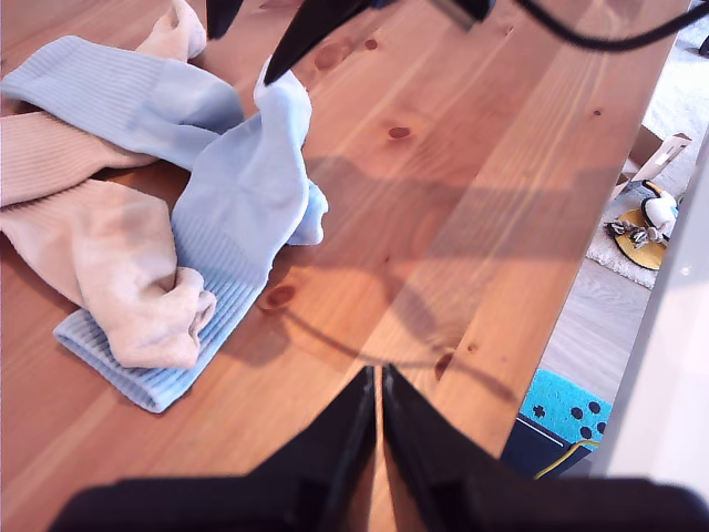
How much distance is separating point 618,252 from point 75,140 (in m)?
1.264

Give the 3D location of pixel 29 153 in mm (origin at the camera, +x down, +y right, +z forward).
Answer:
(-69, -193, 292)

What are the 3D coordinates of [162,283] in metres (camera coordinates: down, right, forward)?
(0.006, -0.102, 0.256)

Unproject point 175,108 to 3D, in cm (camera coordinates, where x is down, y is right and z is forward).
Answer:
(-10.2, -11.6, 31.3)

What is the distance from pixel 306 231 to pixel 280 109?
0.070 meters

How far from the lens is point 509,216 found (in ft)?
1.088

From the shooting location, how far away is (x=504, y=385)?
10.54 inches

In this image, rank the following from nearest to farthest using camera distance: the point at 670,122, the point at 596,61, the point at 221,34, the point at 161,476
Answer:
1. the point at 161,476
2. the point at 221,34
3. the point at 596,61
4. the point at 670,122

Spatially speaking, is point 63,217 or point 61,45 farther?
point 61,45

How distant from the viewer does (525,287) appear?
30.3 cm

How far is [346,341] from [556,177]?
7.82 inches

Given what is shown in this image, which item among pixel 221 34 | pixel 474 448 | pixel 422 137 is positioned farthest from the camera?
pixel 422 137

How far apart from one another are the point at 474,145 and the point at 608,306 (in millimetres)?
984

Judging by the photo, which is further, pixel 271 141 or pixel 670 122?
pixel 670 122

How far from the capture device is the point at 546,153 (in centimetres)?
36.8

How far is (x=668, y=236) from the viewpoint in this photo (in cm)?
125.2

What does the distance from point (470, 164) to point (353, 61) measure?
0.131 metres

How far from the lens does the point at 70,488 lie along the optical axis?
0.219 m

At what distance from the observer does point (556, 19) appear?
18.38 inches

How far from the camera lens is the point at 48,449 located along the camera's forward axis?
22.6 cm

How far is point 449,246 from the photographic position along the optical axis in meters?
0.313

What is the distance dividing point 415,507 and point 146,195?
258 mm

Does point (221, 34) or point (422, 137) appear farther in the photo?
point (422, 137)
